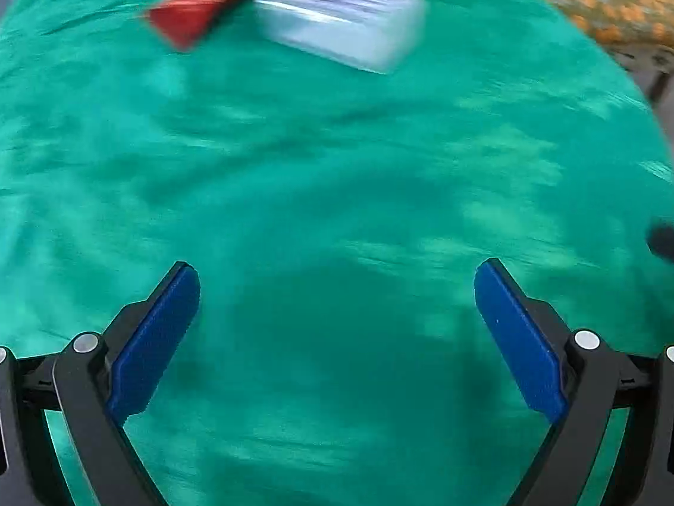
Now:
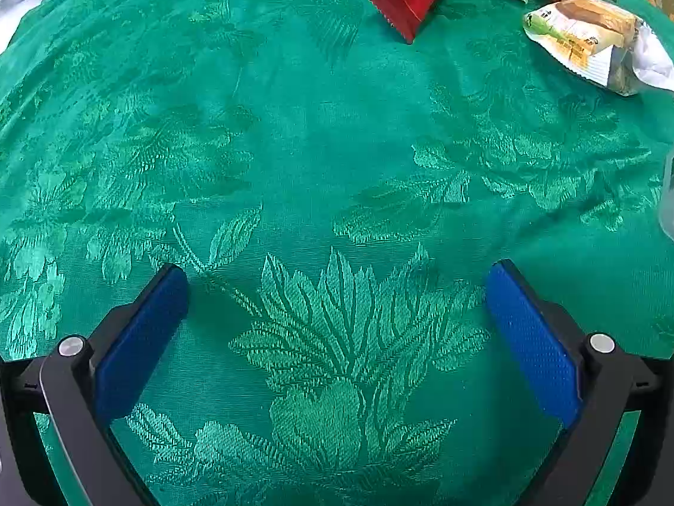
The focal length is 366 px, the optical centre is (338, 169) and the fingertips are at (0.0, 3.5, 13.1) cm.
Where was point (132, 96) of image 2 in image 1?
[17, 120]
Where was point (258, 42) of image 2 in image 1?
[92, 71]
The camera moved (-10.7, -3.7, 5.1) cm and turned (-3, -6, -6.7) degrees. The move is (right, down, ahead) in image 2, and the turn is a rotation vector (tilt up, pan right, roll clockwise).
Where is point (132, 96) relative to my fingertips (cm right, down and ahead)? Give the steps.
In image 1: (17, 120)
Lens distortion: too large to triangulate
Estimated depth ≈ 16.0 cm
Right of the camera ≈ -10.3 cm
Down from the camera ≈ -3.7 cm
From the fingertips = (right, down, depth) - fingertips = (-10.3, -3.7, 16.0) - (0.0, 3.5, 13.1) = (-10.3, -7.2, 2.9) cm
Between the fingers? no
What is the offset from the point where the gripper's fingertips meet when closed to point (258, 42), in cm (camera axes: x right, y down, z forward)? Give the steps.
In image 1: (92, 71)
Lens distortion: too large to triangulate
Estimated depth ≈ 18.2 cm
Right of the camera ≈ -4.2 cm
Down from the camera ≈ -6.7 cm
From the fingertips = (right, down, depth) - fingertips = (-4.2, -6.7, 18.2) - (0.0, 3.5, 13.1) = (-4.2, -10.2, 5.1) cm
Between the fingers? no
